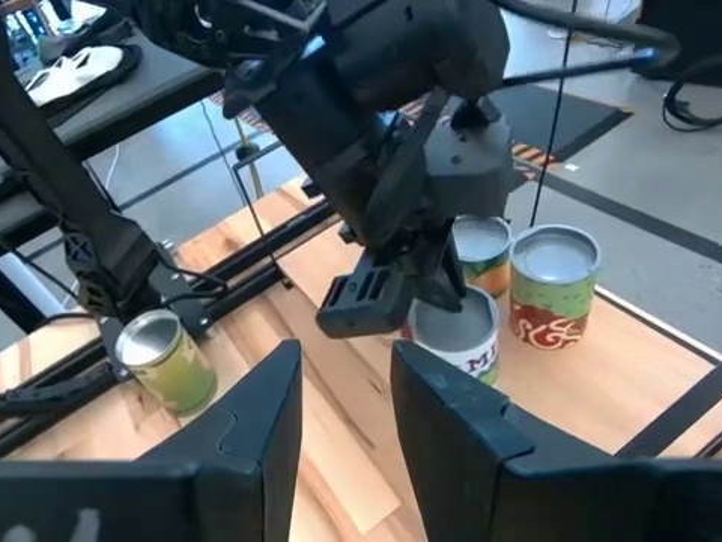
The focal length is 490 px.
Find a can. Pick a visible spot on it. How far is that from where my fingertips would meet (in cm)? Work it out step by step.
Where the fingertips would meet: pixel (352, 358), depth ≈ 10.9 cm
Can: pixel (555, 253), depth ≈ 38.1 cm
Forward = object depth − fingertip depth = 38.1 − 10.9 = 27.2 cm
Right of the fingertips ≈ 18.6 cm
Down from the fingertips ≈ -3.5 cm
Total distance = √(forward² + right² + down²) = √(27.2² + 18.6² + (-3.5)²) = 33.1 cm
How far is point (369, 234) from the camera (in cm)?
29.7
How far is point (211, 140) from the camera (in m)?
2.852
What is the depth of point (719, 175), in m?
1.680
